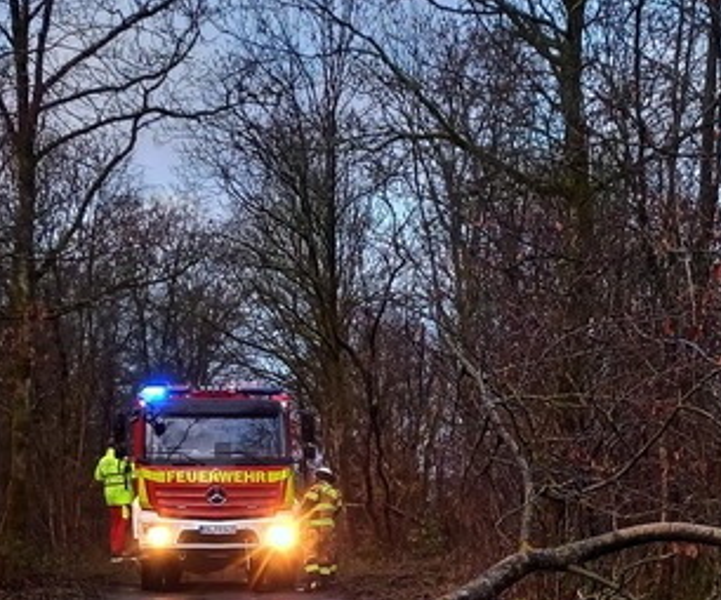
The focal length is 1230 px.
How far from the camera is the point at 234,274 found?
3107cm

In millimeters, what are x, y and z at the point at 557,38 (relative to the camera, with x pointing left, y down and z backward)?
(-2165, -2854, -13889)

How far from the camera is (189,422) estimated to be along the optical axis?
1815cm

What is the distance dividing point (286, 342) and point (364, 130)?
15.6 meters

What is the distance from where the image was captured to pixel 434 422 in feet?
79.5

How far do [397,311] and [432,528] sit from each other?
263 inches

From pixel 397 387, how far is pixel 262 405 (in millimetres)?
8899

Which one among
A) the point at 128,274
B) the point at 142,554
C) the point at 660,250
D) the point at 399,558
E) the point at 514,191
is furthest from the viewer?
the point at 128,274

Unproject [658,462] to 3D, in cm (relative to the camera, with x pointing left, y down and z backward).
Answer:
(-247, 135, -1010)

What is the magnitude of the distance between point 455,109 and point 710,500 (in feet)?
26.8

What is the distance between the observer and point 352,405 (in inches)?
1060

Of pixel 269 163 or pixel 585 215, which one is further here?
pixel 269 163

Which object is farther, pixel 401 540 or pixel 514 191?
pixel 401 540

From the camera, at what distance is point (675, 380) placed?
9.09m

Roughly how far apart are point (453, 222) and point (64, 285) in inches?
531

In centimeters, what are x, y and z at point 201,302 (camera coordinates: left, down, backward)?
(483, 10, -3754)

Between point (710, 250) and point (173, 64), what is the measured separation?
12424mm

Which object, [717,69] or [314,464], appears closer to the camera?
[717,69]

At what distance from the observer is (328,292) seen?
84.3 feet

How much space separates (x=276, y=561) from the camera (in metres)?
18.1

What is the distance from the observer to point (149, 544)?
17.7 m

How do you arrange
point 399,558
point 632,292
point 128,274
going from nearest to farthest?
point 632,292 → point 399,558 → point 128,274

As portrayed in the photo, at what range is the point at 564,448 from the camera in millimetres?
10042
